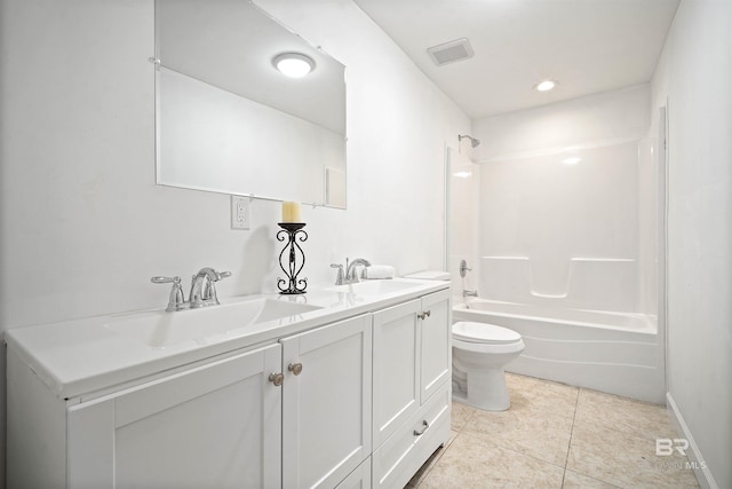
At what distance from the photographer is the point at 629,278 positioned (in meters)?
2.95

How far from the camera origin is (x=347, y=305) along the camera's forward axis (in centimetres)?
110

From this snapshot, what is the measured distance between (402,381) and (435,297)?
43 centimetres

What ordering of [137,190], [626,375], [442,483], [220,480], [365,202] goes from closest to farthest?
[220,480] → [137,190] → [442,483] → [365,202] → [626,375]

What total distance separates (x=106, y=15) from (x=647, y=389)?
3368 mm

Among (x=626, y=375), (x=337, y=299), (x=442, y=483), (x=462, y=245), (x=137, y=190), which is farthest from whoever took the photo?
(x=462, y=245)

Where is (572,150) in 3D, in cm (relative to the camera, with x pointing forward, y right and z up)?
(321, 193, 88)

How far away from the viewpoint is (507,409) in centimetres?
220

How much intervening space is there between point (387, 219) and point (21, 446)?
5.76ft

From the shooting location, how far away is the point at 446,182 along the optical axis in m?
2.96

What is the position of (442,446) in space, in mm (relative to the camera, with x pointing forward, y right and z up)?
(1789, 396, -1049)

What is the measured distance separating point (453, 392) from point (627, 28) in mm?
2588

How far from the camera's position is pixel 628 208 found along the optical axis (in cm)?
298

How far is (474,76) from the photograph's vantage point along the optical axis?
2699 millimetres

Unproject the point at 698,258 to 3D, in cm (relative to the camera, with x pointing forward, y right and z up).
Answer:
(159, 154, -6)

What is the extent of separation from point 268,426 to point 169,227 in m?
0.67

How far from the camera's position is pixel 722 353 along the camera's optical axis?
1302 millimetres

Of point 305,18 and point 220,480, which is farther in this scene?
point 305,18

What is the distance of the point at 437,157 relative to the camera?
2828 mm

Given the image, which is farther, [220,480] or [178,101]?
[178,101]

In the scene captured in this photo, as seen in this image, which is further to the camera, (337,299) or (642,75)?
(642,75)

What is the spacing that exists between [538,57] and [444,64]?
657 millimetres

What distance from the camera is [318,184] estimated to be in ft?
5.31
